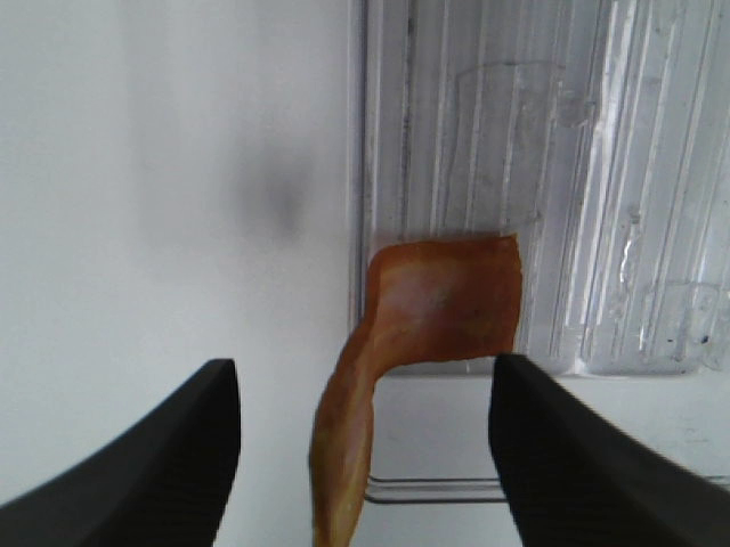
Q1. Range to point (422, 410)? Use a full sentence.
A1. The distance from the camera to point (422, 410) is 0.204 meters.

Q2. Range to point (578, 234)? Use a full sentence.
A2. The distance from the camera to point (578, 234) is 0.184 meters.

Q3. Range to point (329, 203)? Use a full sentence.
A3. The distance from the camera to point (329, 203) is 0.178 meters.

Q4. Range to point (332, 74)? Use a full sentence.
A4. The distance from the camera to point (332, 74) is 0.166 meters.

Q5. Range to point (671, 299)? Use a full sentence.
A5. The distance from the camera to point (671, 299) is 0.193 meters.

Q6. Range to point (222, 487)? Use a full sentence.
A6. The distance from the camera to point (222, 487) is 0.107 meters.

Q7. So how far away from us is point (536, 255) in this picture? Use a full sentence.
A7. The scene depth at point (536, 255) is 0.186 meters.

